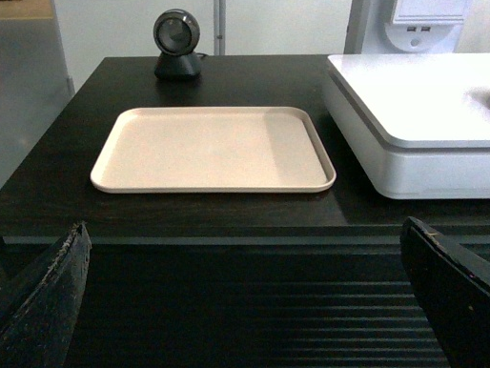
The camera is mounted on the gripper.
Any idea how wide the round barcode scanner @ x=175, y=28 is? About 7.8 cm, judging by the image.
